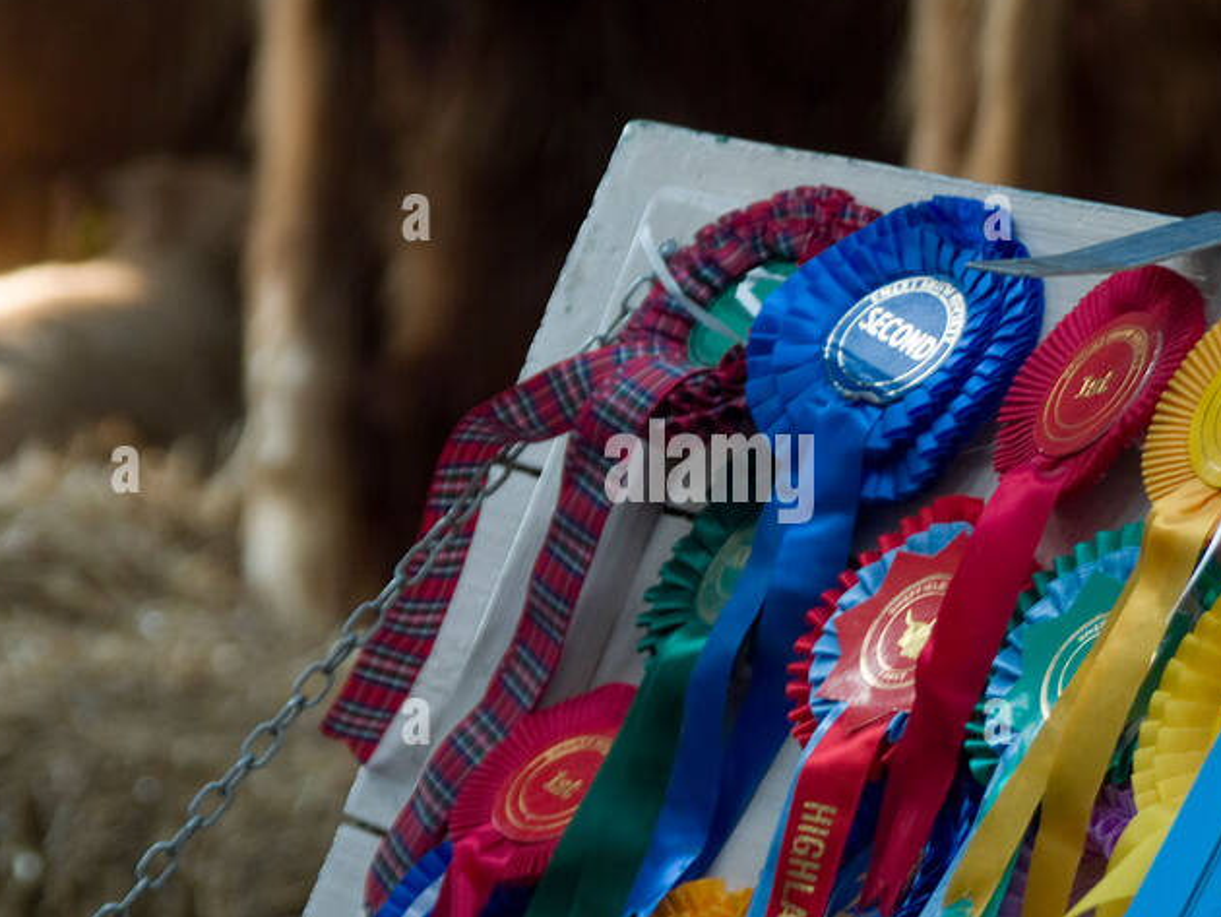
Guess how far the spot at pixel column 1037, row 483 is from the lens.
About 115.1 cm from the camera.
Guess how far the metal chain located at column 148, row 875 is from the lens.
About 133.0 cm from the camera.
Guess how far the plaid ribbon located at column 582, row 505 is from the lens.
About 129.5 cm from the camera.
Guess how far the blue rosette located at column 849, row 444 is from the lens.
About 121.8 cm from the camera.
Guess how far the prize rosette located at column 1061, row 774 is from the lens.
About 109.9 cm from the camera.
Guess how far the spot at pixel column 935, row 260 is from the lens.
About 123.2 cm from the camera.
